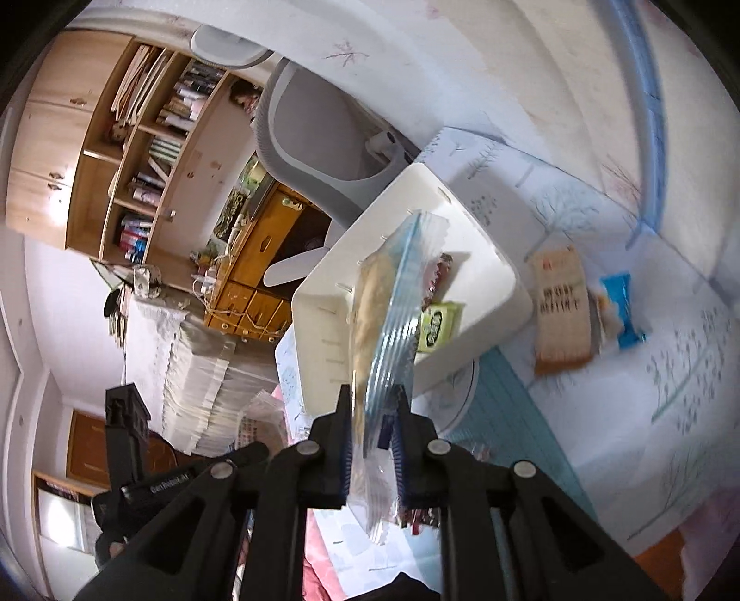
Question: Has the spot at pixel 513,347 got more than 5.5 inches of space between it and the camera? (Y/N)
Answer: Y.

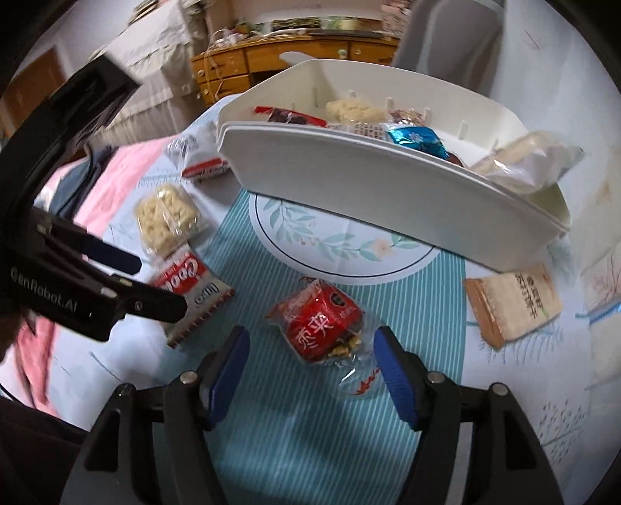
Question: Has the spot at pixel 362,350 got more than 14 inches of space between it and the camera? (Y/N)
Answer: N.

